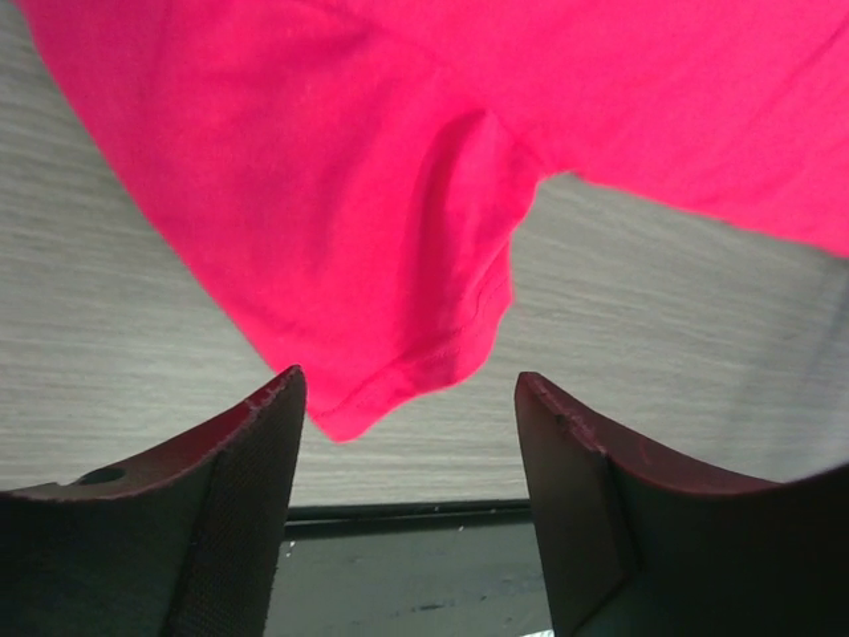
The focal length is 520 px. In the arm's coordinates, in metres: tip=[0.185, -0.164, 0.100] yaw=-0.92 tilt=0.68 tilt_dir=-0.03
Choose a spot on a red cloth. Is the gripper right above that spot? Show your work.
Red cloth: at (337, 158)
Where the gripper would land: (322, 298)
Gap right in the image ~ 0.009 m
Gap up in the image ~ 0.056 m
Image right, in the arm's axes = (cos(yaw), sin(yaw)) = (cos(-0.92), sin(-0.92)) = (0.606, -0.796)
Image up, in the arm's axes = (-sin(yaw), cos(yaw)) = (0.796, 0.606)
Move = gap right * image right + gap up * image up = 0.009 * (0.606, -0.796) + 0.056 * (0.796, 0.606) = (0.050, 0.027) m
Target = tip + move = (0.185, -0.164) + (0.050, 0.027) = (0.235, -0.137) m
Length of the move = sqrt(0.050**2 + 0.027**2) = 0.057 m
Lined up (within 0.02 m)? 0.057 >= 0.02, so no
